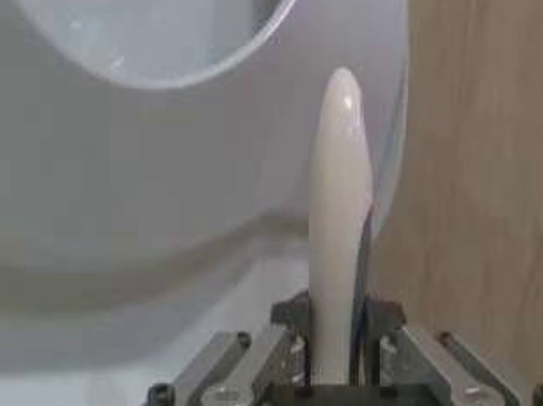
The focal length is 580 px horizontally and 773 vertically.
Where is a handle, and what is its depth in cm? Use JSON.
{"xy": [339, 201], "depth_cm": 19.9}
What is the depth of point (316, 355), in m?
0.190
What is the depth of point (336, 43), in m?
0.329
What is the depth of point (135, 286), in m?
0.291
